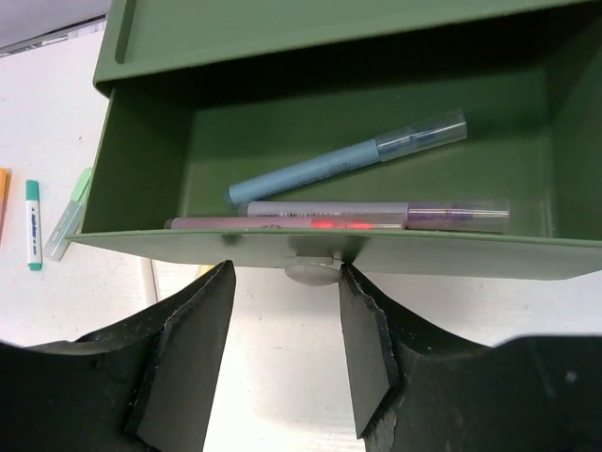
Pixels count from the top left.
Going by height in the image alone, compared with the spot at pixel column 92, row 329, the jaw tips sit higher.
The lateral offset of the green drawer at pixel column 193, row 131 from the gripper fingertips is 5.7 cm to the left.
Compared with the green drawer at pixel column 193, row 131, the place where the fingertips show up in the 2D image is lower.
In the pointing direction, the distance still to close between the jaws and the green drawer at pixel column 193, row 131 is 9.7 cm.
